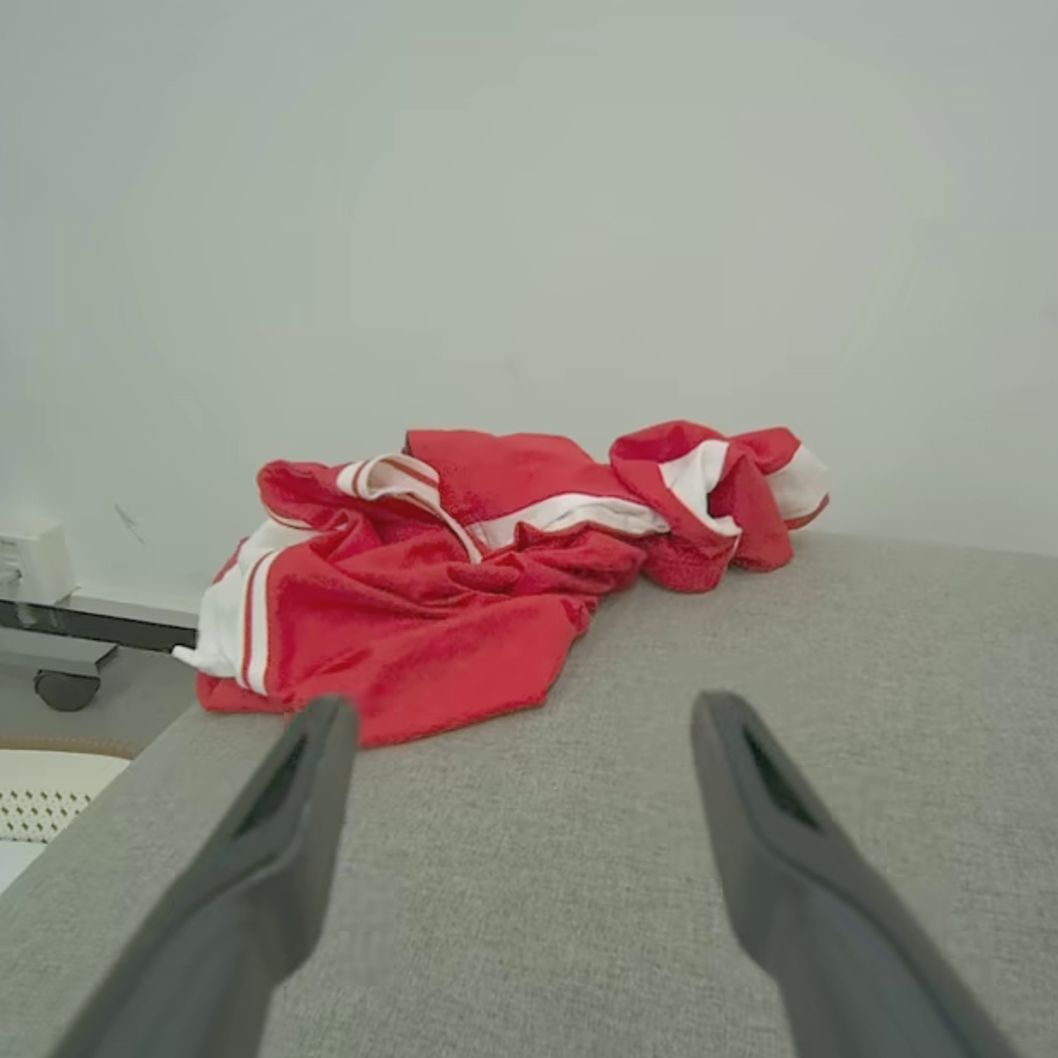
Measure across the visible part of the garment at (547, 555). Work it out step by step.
Physical size ≈ 29.9 cm
Opposite edges: (199, 632), (826, 494)
Size in pixels = √((826 − 199)² + (632 − 494)²) = 642 px
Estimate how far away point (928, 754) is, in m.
0.275
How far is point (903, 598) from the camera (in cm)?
37.2
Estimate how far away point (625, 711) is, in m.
0.307
